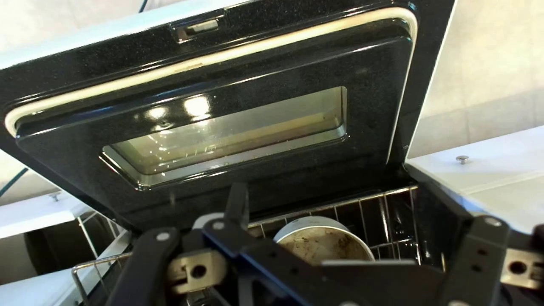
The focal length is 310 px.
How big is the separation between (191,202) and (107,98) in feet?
0.942

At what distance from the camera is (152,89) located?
43.4 cm

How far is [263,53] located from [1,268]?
1053 mm

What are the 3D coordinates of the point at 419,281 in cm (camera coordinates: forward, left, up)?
(8.9, -4.1, -3.6)

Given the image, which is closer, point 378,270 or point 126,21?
point 378,270

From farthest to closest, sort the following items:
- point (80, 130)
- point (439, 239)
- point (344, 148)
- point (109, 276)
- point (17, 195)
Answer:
point (17, 195) > point (109, 276) > point (344, 148) > point (80, 130) > point (439, 239)

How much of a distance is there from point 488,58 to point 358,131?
0.739m

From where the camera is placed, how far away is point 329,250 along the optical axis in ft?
1.574

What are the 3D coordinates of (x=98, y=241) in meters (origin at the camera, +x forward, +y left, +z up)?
(0.858, 0.481, -0.237)

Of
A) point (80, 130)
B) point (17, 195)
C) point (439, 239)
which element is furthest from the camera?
point (17, 195)

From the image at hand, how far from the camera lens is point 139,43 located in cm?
39.6

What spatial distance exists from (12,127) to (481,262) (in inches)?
22.56

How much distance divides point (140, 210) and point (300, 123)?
1.233 feet

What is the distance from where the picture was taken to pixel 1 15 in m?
0.979

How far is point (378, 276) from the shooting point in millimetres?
90

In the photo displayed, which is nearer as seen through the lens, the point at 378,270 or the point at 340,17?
the point at 378,270

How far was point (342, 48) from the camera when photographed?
41.1cm

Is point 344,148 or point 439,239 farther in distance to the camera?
point 344,148

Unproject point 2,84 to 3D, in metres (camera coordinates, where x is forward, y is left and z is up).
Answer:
(0.411, 0.357, 0.094)

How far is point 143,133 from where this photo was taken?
1.536 feet

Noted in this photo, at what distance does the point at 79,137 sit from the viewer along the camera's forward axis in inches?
17.90

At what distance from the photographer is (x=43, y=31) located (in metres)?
0.990

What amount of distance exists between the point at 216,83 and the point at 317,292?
0.386m
